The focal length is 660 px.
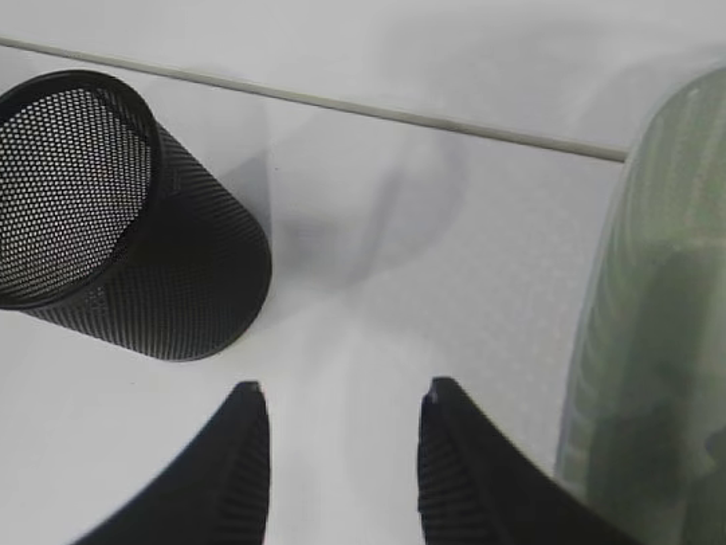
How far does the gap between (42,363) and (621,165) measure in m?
0.273

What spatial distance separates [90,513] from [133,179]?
144 millimetres

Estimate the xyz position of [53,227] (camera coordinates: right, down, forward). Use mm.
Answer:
(-127, -18, 268)

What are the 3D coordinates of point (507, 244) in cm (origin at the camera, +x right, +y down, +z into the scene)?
(6.0, -1.1, 27.4)

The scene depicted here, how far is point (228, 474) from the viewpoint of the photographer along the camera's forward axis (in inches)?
3.33

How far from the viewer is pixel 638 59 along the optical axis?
11.16 inches

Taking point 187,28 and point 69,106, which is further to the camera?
point 187,28

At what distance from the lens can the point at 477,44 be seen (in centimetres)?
30.5

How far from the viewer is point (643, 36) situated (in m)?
0.286

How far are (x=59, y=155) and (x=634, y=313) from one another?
225 millimetres

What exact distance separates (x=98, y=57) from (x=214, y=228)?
18.4 centimetres

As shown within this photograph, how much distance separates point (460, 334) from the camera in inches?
10.55

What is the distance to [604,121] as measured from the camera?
0.918 feet

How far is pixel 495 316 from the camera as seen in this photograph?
0.875ft

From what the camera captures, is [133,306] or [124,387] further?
[124,387]

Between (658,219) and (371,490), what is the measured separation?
0.146 m

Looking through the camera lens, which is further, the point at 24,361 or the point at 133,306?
the point at 24,361

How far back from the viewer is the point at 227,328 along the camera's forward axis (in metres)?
0.276

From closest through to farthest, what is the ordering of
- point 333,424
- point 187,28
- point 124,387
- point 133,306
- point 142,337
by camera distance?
point 133,306
point 142,337
point 333,424
point 124,387
point 187,28

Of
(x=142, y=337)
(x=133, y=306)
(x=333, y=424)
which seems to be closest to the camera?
(x=133, y=306)

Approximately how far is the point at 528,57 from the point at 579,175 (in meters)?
0.062

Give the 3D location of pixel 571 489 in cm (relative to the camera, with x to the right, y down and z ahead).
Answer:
(6.8, 7.1, 22.1)

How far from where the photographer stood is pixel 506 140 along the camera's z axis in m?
0.290
